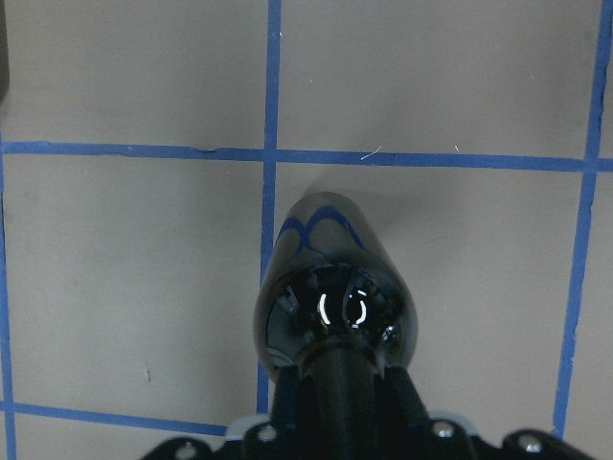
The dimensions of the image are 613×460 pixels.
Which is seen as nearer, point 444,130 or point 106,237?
point 444,130

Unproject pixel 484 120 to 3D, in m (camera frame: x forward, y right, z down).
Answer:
(0.332, 0.129, -0.080)

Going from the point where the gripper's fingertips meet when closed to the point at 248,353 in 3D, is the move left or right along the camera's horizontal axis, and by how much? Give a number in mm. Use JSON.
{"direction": "left", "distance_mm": 65}

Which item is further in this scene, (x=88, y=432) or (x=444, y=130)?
(x=88, y=432)

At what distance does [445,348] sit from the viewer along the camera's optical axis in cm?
35.6

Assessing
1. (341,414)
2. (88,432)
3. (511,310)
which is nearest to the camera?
(341,414)

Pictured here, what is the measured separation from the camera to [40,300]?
0.393 metres

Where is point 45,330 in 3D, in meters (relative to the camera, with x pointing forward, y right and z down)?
(0.397, -0.240, 0.093)

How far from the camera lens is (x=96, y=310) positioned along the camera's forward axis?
38.8cm

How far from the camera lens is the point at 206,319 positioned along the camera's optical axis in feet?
1.237

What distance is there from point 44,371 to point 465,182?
0.403m

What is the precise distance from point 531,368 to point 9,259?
45.3cm

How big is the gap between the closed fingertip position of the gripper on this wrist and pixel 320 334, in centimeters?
2.2

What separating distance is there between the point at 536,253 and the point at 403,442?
0.905 feet

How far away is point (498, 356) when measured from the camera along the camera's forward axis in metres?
0.352

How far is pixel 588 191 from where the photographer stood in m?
0.329

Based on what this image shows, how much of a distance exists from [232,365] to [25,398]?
0.203 meters

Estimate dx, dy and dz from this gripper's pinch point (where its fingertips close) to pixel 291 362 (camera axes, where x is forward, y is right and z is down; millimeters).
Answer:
(8, -19, -9)

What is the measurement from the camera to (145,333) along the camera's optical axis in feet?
1.265

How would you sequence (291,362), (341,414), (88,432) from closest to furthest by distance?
(341,414) < (291,362) < (88,432)

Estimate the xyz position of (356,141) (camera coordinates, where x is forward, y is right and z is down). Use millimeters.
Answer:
(344, 35, -67)

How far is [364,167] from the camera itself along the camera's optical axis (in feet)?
1.136

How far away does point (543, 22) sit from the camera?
319mm

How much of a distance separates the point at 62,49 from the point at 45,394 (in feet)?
1.003

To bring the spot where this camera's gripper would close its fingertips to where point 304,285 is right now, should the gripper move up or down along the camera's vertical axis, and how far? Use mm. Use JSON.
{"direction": "up", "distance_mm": 37}

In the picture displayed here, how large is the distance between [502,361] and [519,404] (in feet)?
0.127
